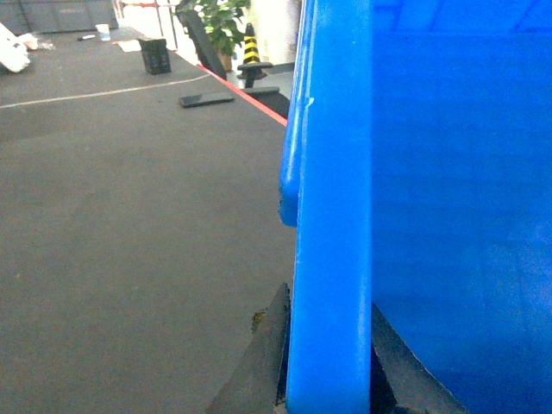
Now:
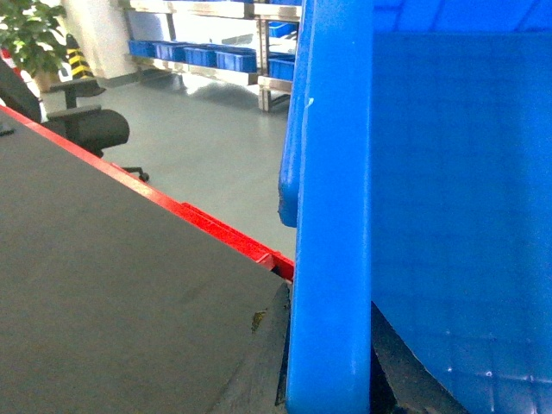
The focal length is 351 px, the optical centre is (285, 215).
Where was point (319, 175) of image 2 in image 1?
moved
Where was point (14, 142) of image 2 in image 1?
[235, 109]
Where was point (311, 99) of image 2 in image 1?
moved
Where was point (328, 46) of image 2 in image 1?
moved
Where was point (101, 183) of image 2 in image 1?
hidden
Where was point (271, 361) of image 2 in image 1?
on the gripper
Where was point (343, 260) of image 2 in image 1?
moved
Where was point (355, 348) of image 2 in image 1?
on the gripper
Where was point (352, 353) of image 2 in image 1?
on the gripper
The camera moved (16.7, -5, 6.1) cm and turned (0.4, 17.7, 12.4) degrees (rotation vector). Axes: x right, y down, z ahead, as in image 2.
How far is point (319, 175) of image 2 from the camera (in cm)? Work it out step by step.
Match in image 1: it moved, so can't triangulate
Estimated depth: about 7.4 cm
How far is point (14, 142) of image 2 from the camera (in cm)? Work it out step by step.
Match in image 1: (235, 109)
Lens distortion: small
With the camera's turn undone = (235, 109) rotated by (-0.4, -17.7, -12.4) degrees = (91, 127)
Shift in x = 91 - 14 = 77 px
Pixels from centre = 91 - 285 = -194 px
Depth = (focal length * move right - pixels from centre * move ahead) / shift = (351 * 16.7 - (-194) * 6.1) / 77 = (5861.7 - (-1183.4)) / 77 = 7045.1 / 77 = 91.5 cm
